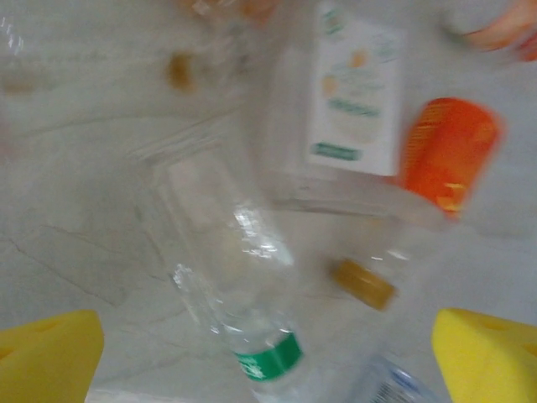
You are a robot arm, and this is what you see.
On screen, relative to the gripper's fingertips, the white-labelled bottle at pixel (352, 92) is higher.
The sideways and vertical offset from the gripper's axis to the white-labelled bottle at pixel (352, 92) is 4.8 centimeters to the right and 4.7 centimeters up.
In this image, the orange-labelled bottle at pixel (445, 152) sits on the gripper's right.
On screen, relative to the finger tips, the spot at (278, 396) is lower.
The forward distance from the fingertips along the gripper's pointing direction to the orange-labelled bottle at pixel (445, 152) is 13.4 centimeters.
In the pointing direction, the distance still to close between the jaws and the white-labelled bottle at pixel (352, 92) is 12.0 centimeters.
